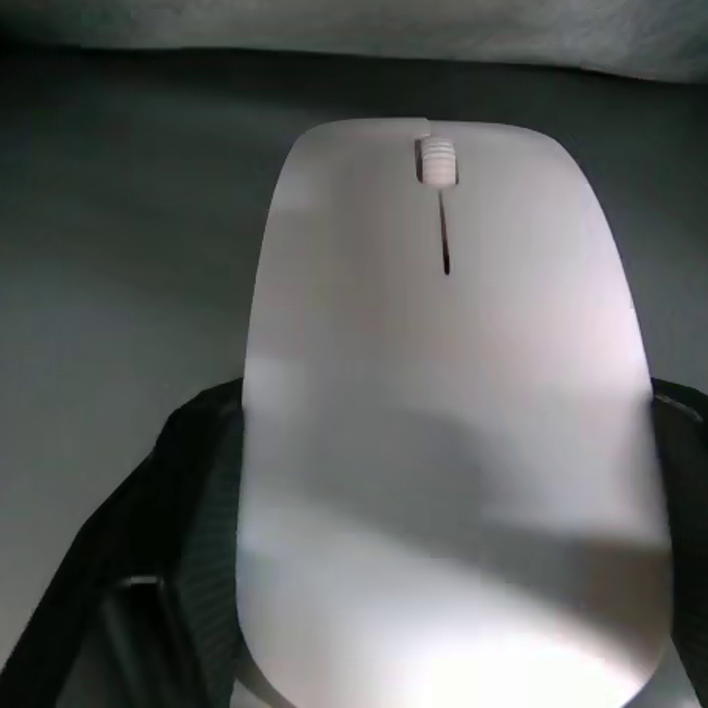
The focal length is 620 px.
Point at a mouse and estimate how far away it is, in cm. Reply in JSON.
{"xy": [454, 543], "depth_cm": 7.5}
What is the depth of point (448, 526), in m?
0.076
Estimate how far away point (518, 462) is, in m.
0.079
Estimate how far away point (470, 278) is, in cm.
9.4
